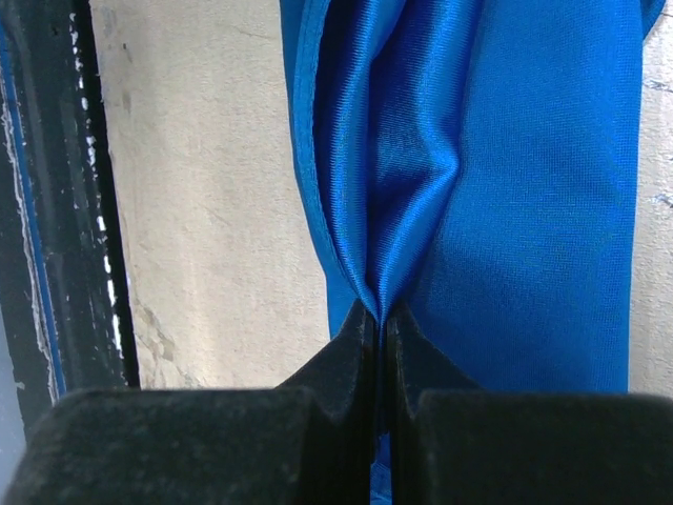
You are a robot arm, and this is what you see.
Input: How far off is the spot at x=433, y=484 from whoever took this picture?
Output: 3.1 cm
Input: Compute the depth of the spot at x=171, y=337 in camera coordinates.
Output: 22.8 cm
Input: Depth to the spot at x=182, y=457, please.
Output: 3.2 cm
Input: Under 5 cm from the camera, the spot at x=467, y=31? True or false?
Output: false
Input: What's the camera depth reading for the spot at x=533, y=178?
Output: 11.3 cm
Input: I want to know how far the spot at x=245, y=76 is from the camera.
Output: 17.6 cm
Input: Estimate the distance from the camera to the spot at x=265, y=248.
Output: 18.4 cm
